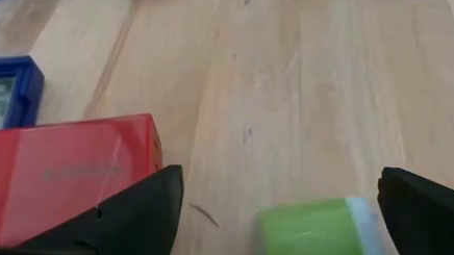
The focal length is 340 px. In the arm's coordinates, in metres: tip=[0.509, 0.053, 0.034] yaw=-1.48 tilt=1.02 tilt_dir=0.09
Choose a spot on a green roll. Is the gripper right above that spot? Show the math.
Green roll: at (312, 250)
Spot straight below the gripper: (275, 201)
Error right in the picture: about 0.011 m
Error up in the picture: about -0.020 m
Picture right, in the arm's axes = (cos(yaw), sin(yaw)) = (cos(-1.48), sin(-1.48)) = (0.091, -0.996)
Picture up, in the arm's axes = (-sin(yaw), cos(yaw)) = (0.996, 0.091)
Move = error right * picture right + error up * picture up = 0.011 * (0.091, -0.996) + (-0.020) * (0.996, 0.091) = (-0.019, -0.013) m
New position = tip + move = (0.509, 0.053) + (-0.019, -0.013) = (0.490, 0.040) m
Length of the move = sqrt((-0.019)^2 + (-0.013)^2) = 0.023 m
Lined up (within 0.02 m)? 0.023 >= 0.02, so no
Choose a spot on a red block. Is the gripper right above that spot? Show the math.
Red block: at (57, 176)
Spot straight below the gripper: (275, 201)
Error right in the picture: about -0.072 m
Error up in the picture: about 0.000 m
Picture right, in the arm's axes = (cos(yaw), sin(yaw)) = (cos(-1.48), sin(-1.48)) = (0.091, -0.996)
Picture up, in the arm's axes = (-sin(yaw), cos(yaw)) = (0.996, 0.091)
Move = error right * picture right + error up * picture up = -0.072 * (0.091, -0.996) + 0.000 * (0.996, 0.091) = (-0.007, 0.072) m
New position = tip + move = (0.509, 0.053) + (-0.007, 0.072) = (0.502, 0.125) m
Length of the move = sqrt((-0.007)^2 + 0.072^2) = 0.072 m
Lined up (within 0.02 m)? 0.072 >= 0.02, so no
